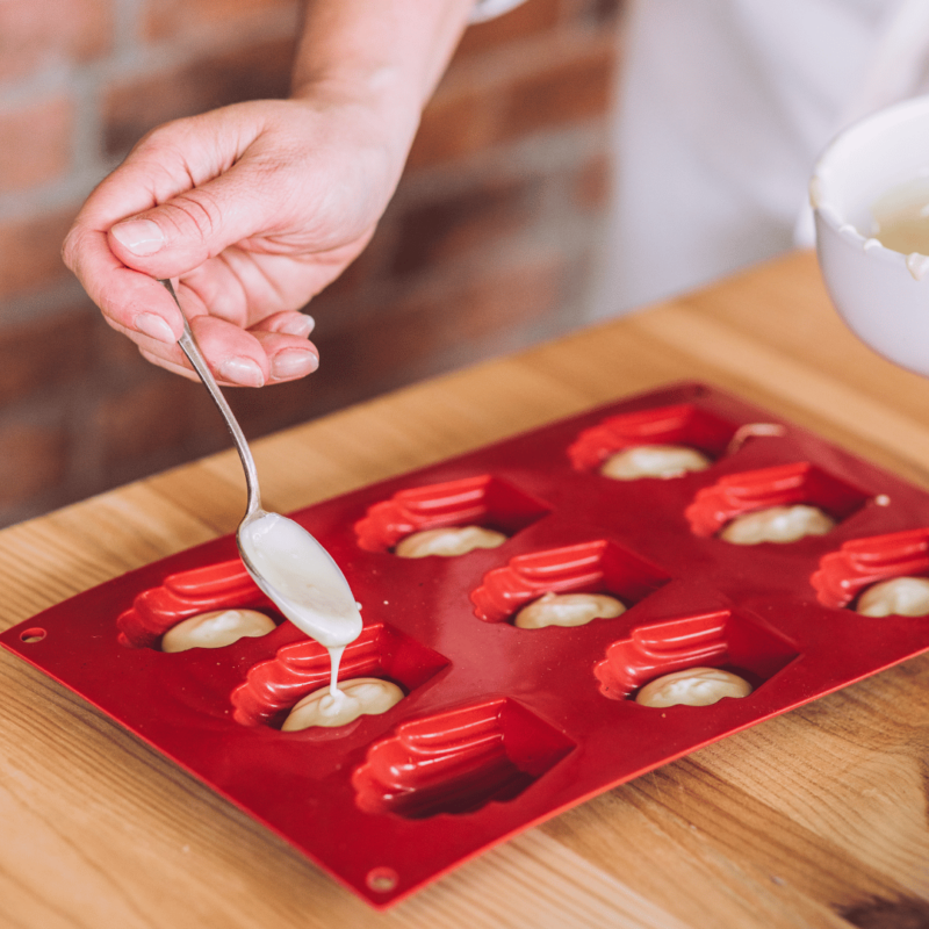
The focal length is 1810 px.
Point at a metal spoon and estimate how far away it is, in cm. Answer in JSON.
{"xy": [281, 541], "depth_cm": 52.1}
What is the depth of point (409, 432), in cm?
62.7
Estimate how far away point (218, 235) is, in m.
0.527
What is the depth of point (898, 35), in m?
0.697
